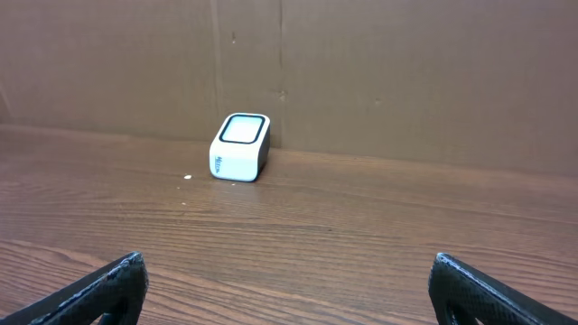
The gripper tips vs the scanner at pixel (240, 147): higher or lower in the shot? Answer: Lower
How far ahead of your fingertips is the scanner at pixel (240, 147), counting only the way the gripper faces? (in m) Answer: 0.399 m
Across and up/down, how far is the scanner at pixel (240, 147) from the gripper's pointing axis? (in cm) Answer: Left 8.2 cm / down 11.8 cm
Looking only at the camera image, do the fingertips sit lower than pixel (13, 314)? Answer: No
